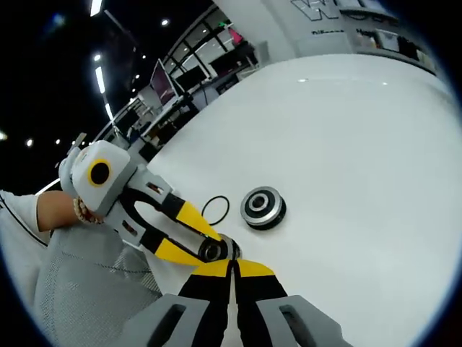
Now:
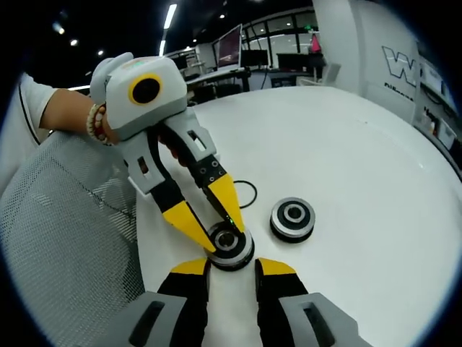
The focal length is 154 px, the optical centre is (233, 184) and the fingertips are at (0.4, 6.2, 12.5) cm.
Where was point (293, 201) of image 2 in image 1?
[254, 193]
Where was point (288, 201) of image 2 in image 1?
[250, 195]
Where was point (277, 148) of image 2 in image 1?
[232, 153]
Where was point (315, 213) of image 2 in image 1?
[278, 191]
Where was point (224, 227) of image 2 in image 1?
[207, 243]
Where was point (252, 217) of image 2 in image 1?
[231, 223]
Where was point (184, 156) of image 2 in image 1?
[154, 204]
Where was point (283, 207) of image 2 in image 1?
[248, 202]
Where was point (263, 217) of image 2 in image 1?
[240, 219]
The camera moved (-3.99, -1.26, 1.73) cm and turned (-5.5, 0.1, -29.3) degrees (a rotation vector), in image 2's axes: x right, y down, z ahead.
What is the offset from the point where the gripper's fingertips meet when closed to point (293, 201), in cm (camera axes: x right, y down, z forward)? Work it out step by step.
Same point in image 1: (254, 193)
Lens distortion: too large to triangulate
Estimated depth ≈ 14.3 cm
Right of the camera ≈ 5.9 cm
Down from the camera ≈ 1.7 cm
From the fingertips = (right, down, depth) − fingertips = (5.9, 1.7, 14.3) − (0.4, 6.2, 12.5) = (5.5, -4.5, 1.8) cm
Would the fingertips close on that exact spot? no
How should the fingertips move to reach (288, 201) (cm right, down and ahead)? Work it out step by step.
Same point in image 1: (250, 195)
Lens distortion: small
Corrected for the turn = (250, 195) rotated by (5.5, -0.1, 29.3) degrees = (246, 188)
Disparity in x = 246 − 288 = -42 px
Pixels from centre = 246 − 233 = 13 px
Depth = (focal length × move right − pixels from centre × move ahead) / disparity = (154 × (-3.99) − 13 × 1.73) / (-42) = (-614.46 − 22.49) / (-42) = -636.95 / (-42) = 15.2 cm
Right of the camera ≈ 5.7 cm
Down from the camera ≈ 1.8 cm
From the fingertips = (right, down, depth) − fingertips = (5.7, 1.8, 15.2) − (0.4, 6.2, 12.5) = (5.3, -4.4, 2.7) cm
Would the fingertips close on that exact spot? no
